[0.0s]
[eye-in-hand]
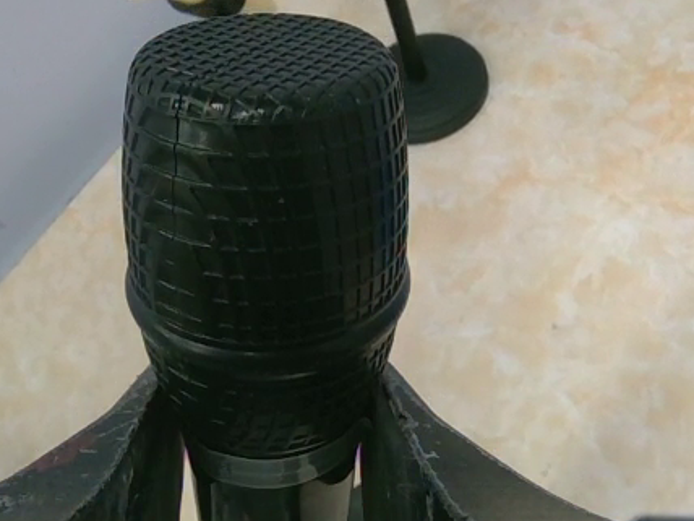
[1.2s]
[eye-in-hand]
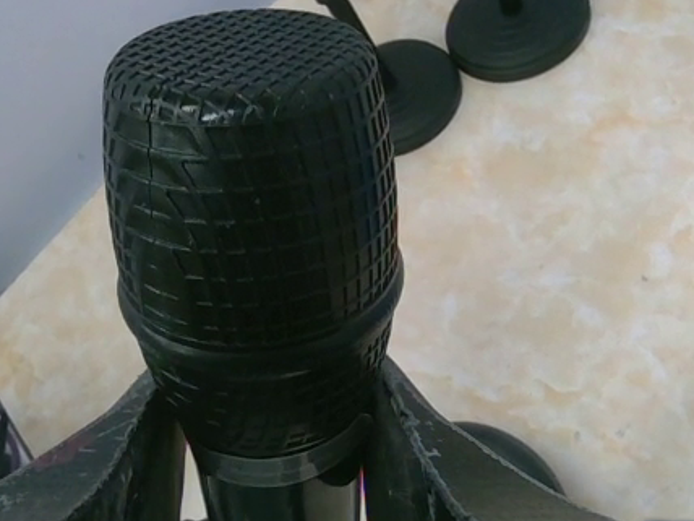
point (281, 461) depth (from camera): 4.6 in
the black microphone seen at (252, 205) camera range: 3.6 in
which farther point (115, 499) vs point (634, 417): point (634, 417)
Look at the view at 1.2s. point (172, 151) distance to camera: 3.4 in
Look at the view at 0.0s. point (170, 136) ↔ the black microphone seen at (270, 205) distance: 0.6 in
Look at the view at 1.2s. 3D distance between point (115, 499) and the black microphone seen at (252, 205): 1.5 in
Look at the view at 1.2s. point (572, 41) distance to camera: 21.5 in
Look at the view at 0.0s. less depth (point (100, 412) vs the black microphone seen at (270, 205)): the black microphone seen at (270, 205)
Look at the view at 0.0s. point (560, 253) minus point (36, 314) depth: -4.4 in
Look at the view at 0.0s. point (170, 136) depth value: 3.4 in
